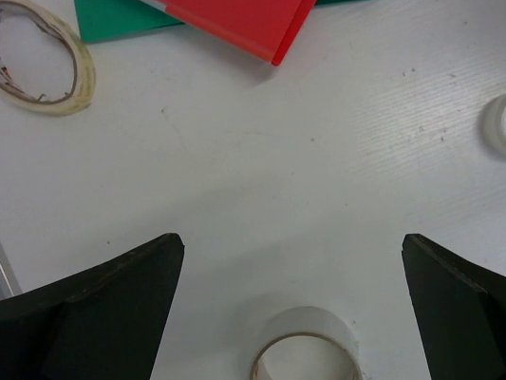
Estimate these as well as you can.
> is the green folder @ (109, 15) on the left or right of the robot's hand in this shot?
left
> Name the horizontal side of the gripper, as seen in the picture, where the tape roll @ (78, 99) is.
left
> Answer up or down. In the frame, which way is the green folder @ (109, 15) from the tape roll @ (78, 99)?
up
